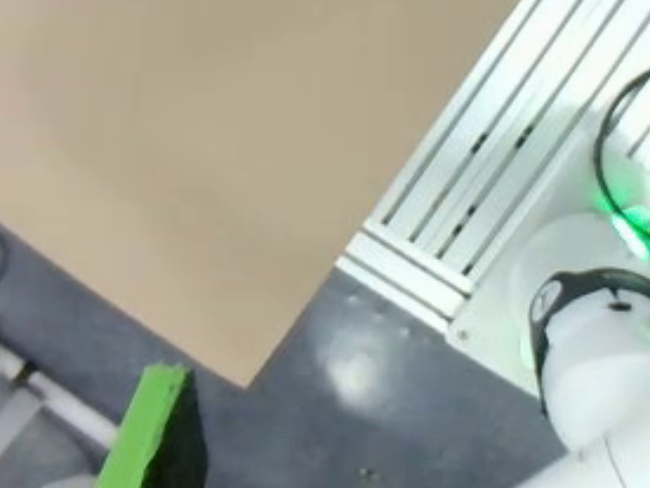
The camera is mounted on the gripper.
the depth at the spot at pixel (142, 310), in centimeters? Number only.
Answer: 69.7
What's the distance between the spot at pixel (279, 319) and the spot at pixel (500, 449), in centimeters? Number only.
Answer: 116.8
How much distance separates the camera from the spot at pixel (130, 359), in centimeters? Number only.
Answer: 176.6
